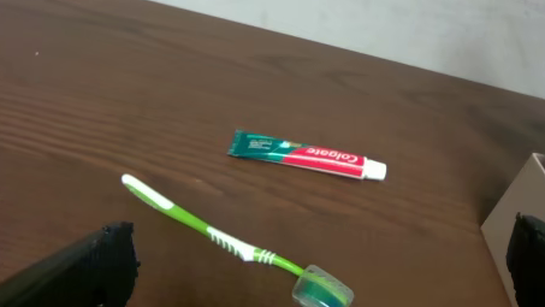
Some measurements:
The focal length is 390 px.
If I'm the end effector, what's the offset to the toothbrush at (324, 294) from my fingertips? right 1 centimetre; down 15 centimetres; forward 10 centimetres
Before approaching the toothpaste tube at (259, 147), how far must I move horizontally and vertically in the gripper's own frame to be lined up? left 5 centimetres; down 13 centimetres
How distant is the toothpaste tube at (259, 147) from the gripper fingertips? about 27 centimetres
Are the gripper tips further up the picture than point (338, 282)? yes
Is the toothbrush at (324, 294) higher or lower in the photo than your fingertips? lower
